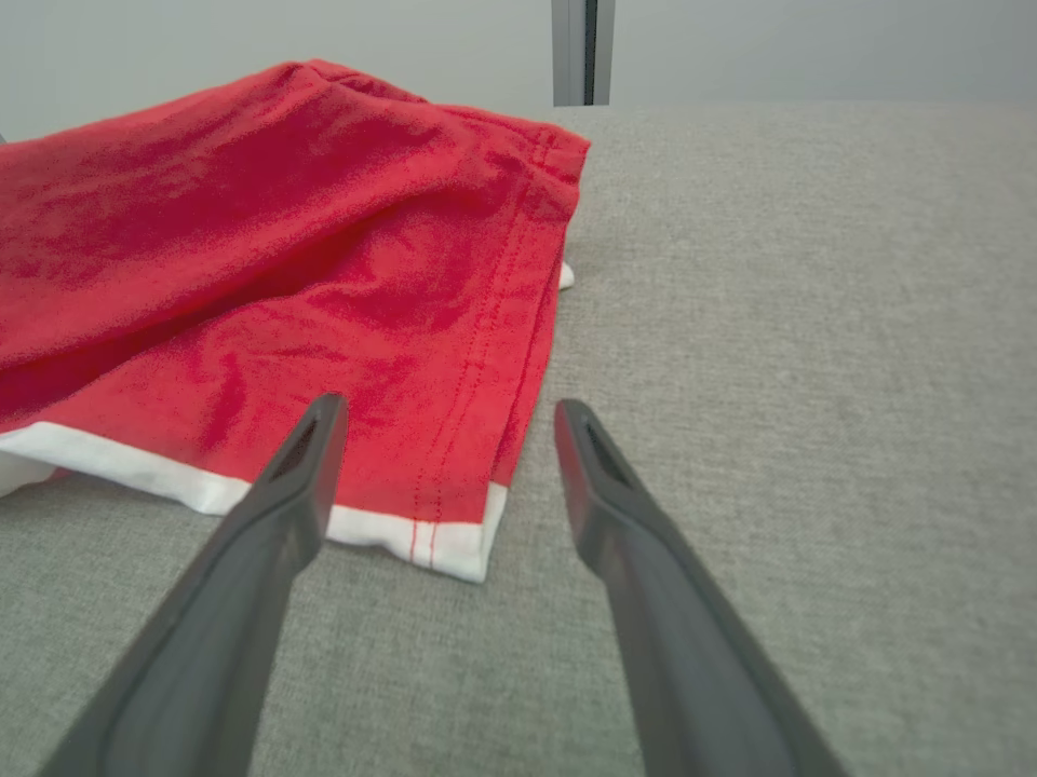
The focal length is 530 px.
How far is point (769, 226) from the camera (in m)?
0.200
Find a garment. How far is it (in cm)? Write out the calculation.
Pixel: (100, 292)
Edges: (153, 492), (193, 94)
Size in the image = √((193 - 153)² + (492 - 94)²) = 400 px
True size ≈ 10.8 cm
Depth = focal length · true size / size in the image = 530 · 10.8 / 400 = 14.3 cm
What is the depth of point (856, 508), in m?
0.121
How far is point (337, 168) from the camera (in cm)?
15.1
